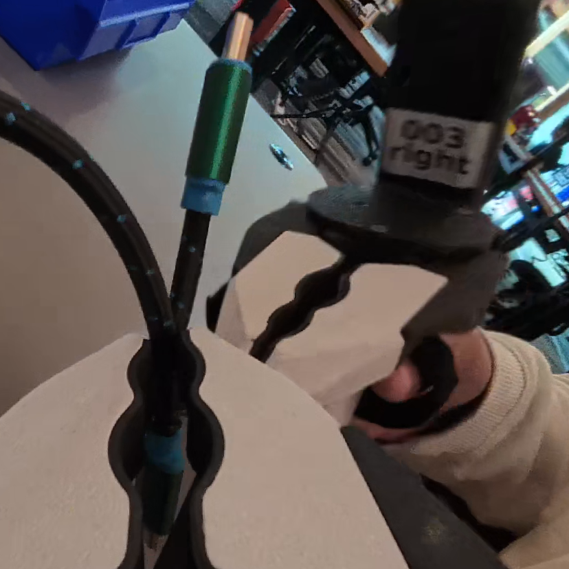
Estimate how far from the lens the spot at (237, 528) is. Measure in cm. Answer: 7.2 cm.
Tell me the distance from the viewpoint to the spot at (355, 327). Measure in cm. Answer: 17.5 cm.
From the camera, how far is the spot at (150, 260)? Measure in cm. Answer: 11.7 cm.
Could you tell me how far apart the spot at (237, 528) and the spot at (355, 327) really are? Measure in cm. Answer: 10.8 cm.
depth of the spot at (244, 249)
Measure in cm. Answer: 21.1 cm.
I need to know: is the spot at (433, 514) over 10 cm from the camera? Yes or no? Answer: No.
